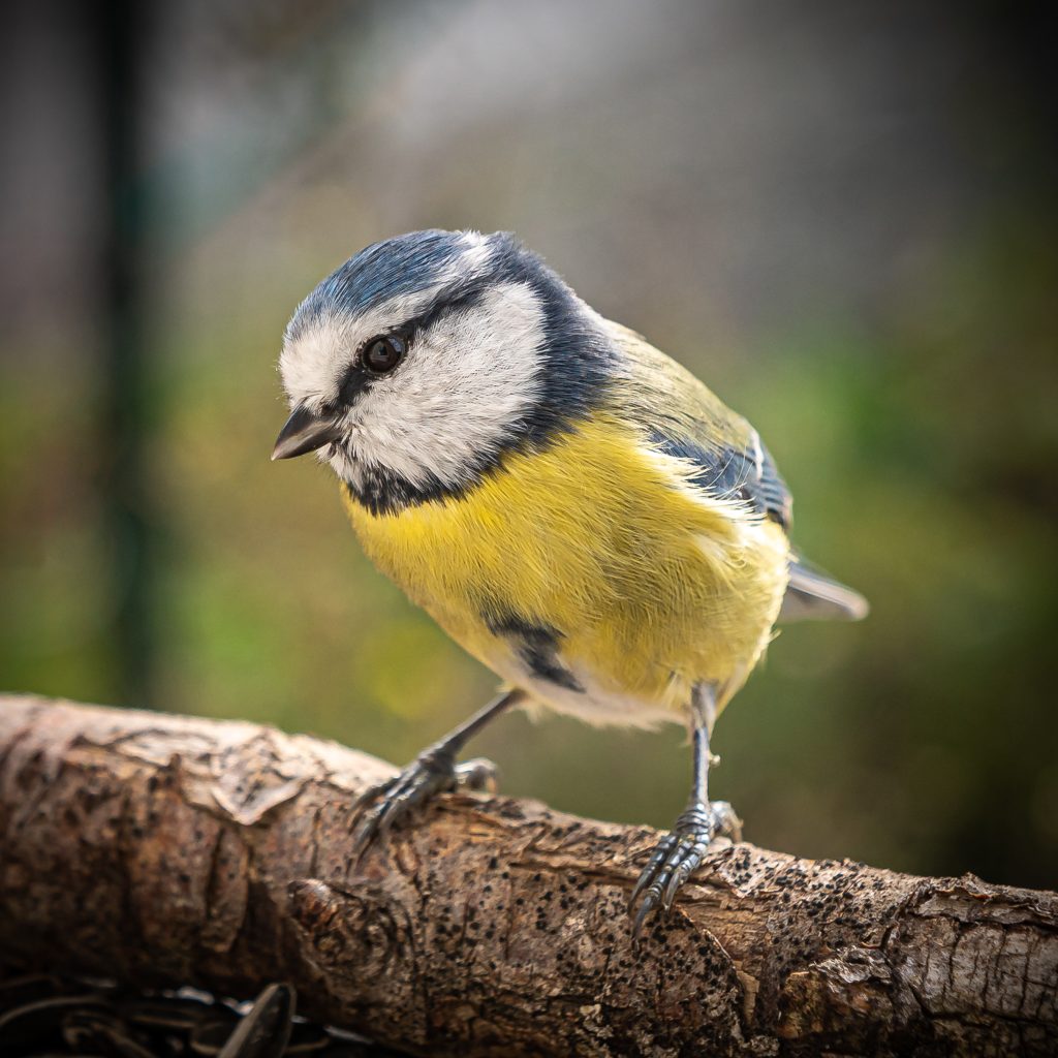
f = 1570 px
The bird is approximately 5.7 centimeters in width.
